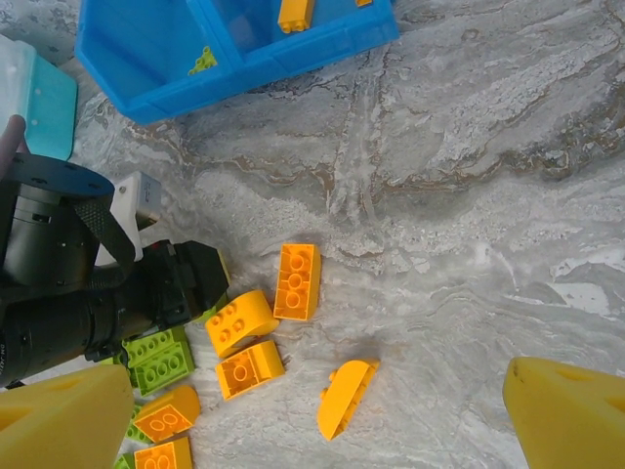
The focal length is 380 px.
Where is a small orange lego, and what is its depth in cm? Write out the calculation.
Location: (168, 415)
Opposite edges: (141, 430), (198, 399)
Apparent size = sqrt((198 - 141)**2 + (430 - 399)**2) = 65 px
Real size ~ 5.6 cm
Distance from the camera = focal length * real size / apparent size = 380 * 5.6 / 65 = 32.7 cm
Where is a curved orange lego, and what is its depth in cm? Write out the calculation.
Location: (350, 380)
Opposite edges: (321, 433), (360, 359)
Apparent size = sqrt((360 - 321)**2 + (433 - 359)**2) = 84 px
Real size ~ 6.1 cm
Distance from the camera = focal length * real size / apparent size = 380 * 6.1 / 84 = 27.6 cm
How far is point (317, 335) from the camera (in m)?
0.329
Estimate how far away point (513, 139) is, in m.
0.299
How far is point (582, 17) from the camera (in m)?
0.298
